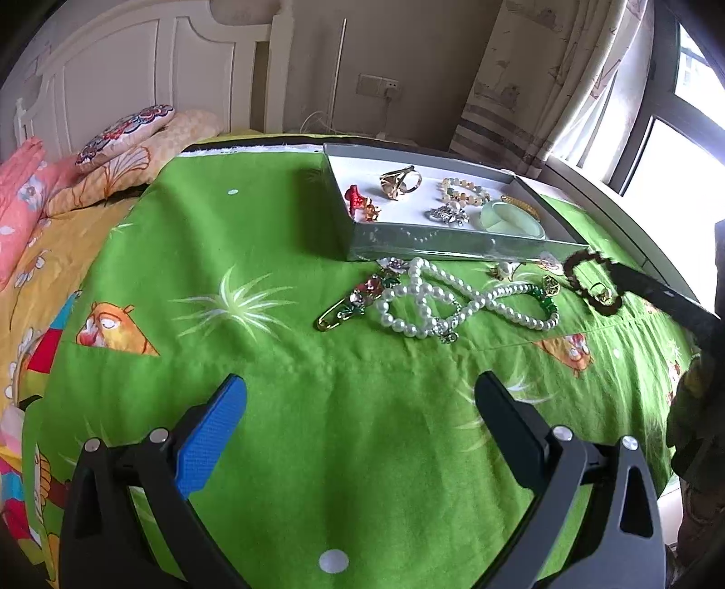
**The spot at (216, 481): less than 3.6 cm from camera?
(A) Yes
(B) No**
B

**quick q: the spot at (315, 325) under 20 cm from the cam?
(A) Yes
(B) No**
A

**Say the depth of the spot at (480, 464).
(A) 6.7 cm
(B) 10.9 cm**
B

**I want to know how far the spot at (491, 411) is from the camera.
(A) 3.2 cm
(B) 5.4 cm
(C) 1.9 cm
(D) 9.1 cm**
D

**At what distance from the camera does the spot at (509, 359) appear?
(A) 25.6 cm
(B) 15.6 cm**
B

